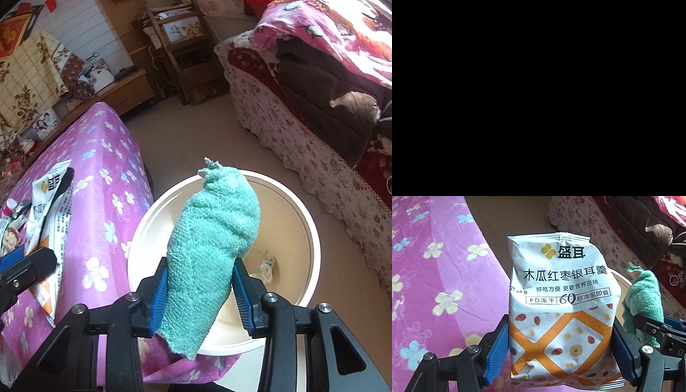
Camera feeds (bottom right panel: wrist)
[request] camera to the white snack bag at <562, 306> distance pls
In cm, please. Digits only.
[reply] 10.9
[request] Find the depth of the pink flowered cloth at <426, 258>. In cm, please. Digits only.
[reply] 19.0
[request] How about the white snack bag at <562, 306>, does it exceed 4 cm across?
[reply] yes
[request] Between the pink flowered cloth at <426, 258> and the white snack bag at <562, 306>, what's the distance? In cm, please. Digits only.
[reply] 22.8
